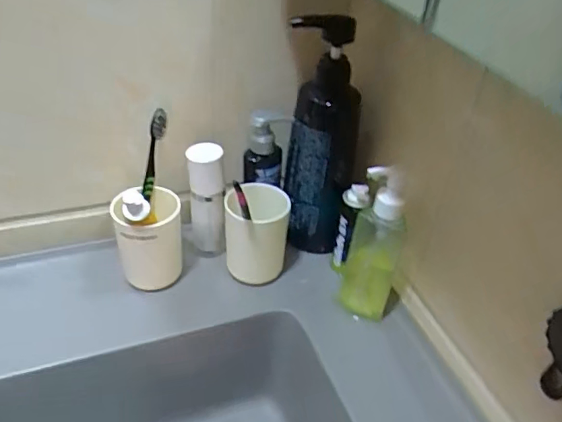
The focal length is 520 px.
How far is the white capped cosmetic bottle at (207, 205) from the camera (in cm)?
55.2
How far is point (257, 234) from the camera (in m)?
0.517
